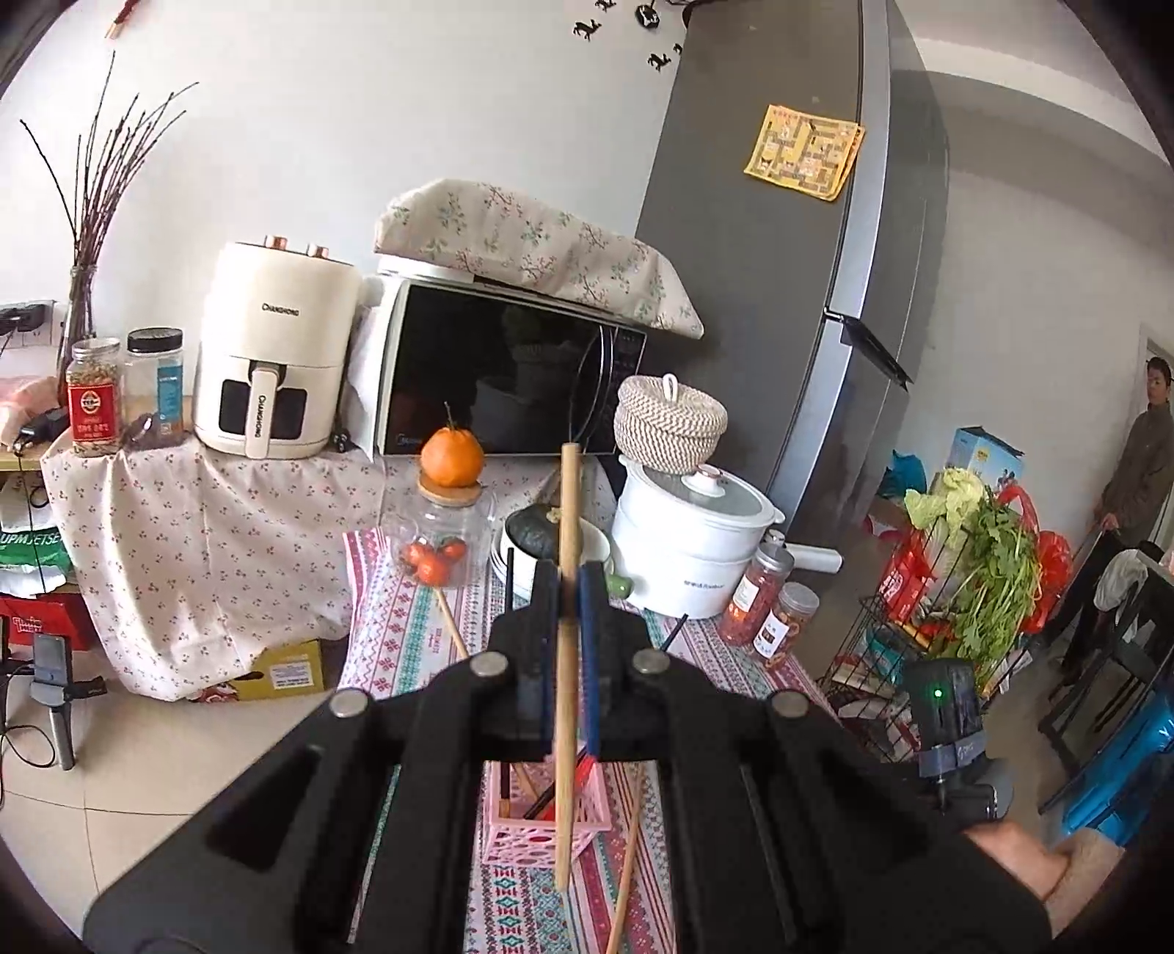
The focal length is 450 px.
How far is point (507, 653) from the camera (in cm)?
8.2
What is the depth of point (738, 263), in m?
0.813
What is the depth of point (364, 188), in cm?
67.1
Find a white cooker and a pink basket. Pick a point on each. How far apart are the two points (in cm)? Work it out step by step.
White cooker: at (687, 534), depth ≈ 55.4 cm
Pink basket: at (519, 842), depth ≈ 21.9 cm
Gap in the image plane ≈ 24.4 cm
Depth gap = 55.4 − 21.9 = 33.5 cm
Total distance = √(gap in the image plane² + depth gap²) = √(24.4² + 33.5²) = 41.4 cm
